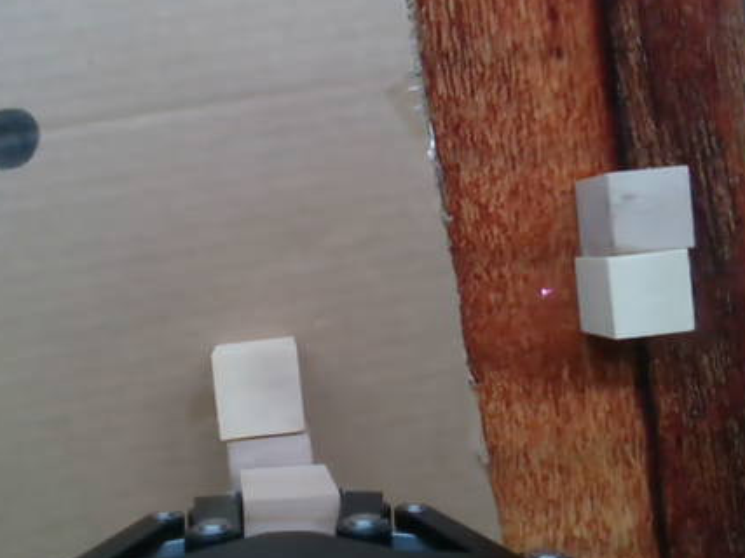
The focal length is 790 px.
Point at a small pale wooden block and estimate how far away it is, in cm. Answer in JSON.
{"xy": [255, 367], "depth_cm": 27.0}
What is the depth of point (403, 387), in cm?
30.6
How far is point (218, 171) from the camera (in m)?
0.298
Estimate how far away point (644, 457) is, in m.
0.319
